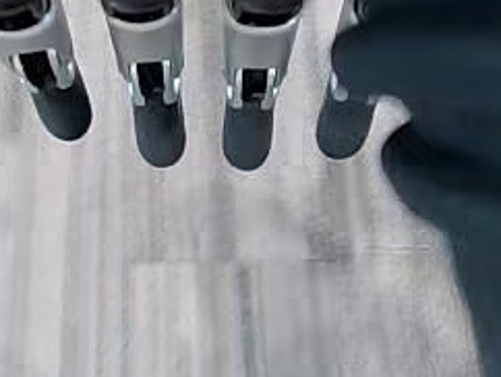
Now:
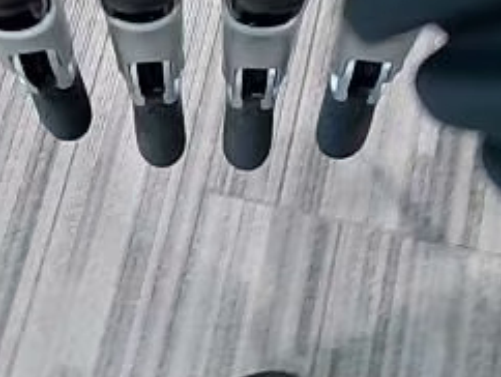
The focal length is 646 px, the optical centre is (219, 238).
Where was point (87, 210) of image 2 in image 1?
[14, 309]
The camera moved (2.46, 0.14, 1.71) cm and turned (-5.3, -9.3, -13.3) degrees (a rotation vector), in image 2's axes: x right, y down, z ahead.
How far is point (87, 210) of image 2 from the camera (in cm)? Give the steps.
Match in image 1: (14, 309)
Lens distortion: small
Corrected for the turn = (14, 309) rotated by (5.3, 9.3, 13.3) degrees = (121, 213)
Shift in x = 121 - 87 = 34 px
Pixels from centre = 121 - 219 = -98 px
Depth = (focal length · move right - pixels from centre · move ahead) / shift = (646 · 2.46 - (-98) · 1.71) / 34 = (1589.16 - (-167.58)) / 34 = 1756.74 / 34 = 51.7 cm
